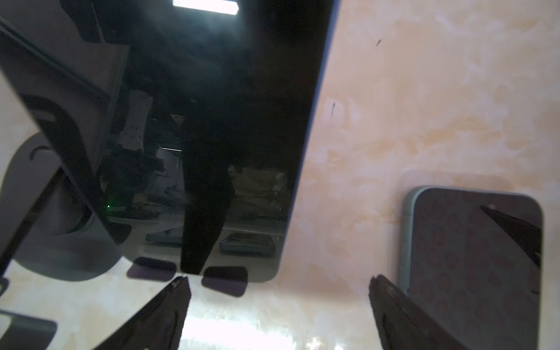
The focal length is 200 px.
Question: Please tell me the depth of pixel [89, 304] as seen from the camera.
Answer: 11.3 centimetres.

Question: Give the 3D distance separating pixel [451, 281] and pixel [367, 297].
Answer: 4.4 centimetres.

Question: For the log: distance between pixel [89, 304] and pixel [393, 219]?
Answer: 18.4 centimetres.

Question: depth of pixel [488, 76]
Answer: 12.0 centimetres.

